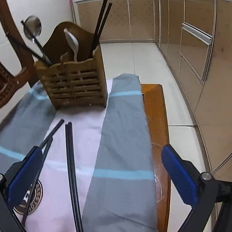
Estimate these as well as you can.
Is the slatted wooden utensil holder @ 72,82 nearer than 44cm to the camera or not?
A. Yes
B. No
Answer: A
Estimate the camera's range to point 50,189.
A. 10.3cm
B. 5.3cm
C. 20.2cm
D. 2.7cm
Answer: C
How far away from the viewer does point 199,106 sit?
A. 46.2cm
B. 72.9cm
Answer: B
